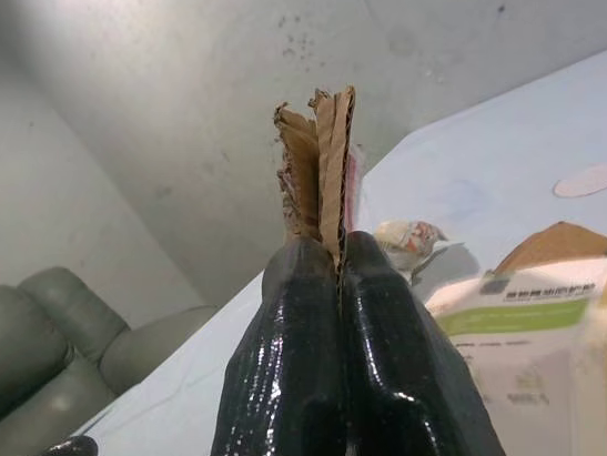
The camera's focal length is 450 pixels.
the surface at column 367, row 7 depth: 31.6 in.
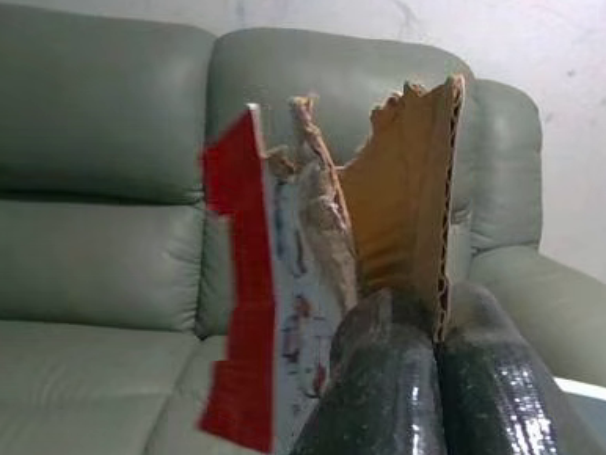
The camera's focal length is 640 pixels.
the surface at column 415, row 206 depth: 4.0 in.
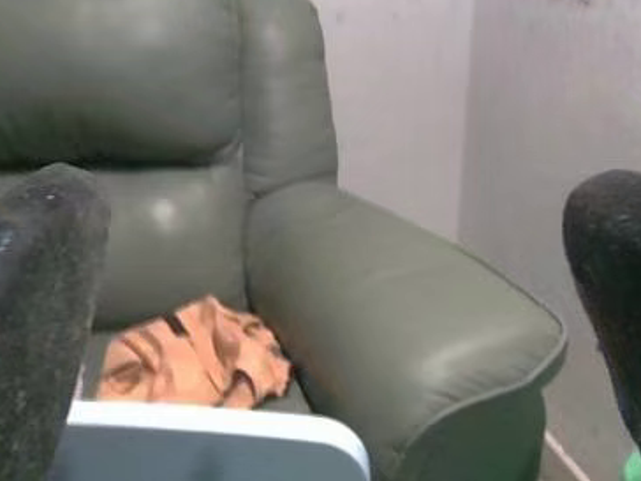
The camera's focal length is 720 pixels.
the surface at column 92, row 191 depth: 3.6 in.
